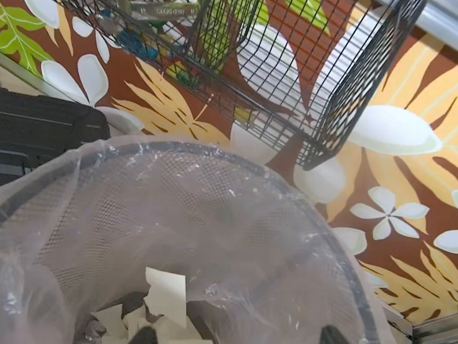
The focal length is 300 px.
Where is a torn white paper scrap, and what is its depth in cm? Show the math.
Pixel: (167, 293)
Edge pixels: (145, 296), (185, 298)
Span in the image = sqrt((185 - 145)^2 + (298 - 296)^2) = 40 px
True span ≈ 4.4 cm
Distance from the camera = focal length * true span / span in the image = 300 * 4.4 / 40 = 33.0 cm
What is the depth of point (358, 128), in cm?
36.3
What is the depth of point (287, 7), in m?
0.31
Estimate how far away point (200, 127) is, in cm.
48.0
